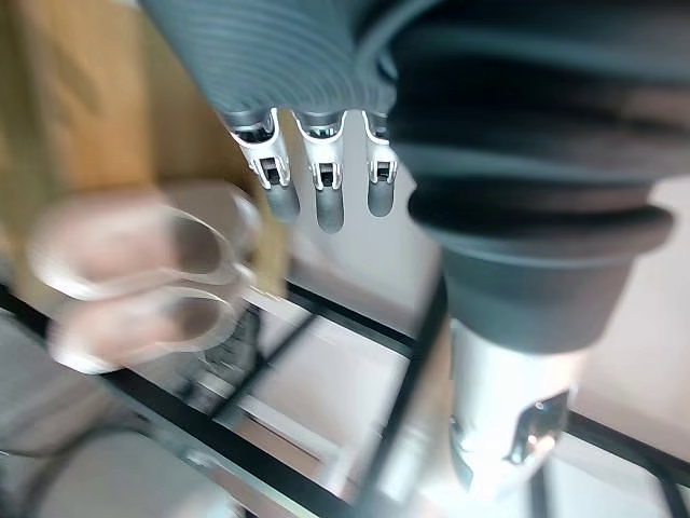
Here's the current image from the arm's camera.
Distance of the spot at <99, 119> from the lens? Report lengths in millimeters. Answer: Roughly 270 millimetres
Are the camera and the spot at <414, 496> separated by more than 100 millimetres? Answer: Yes
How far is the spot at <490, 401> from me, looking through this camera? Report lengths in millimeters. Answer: Roughly 70 millimetres
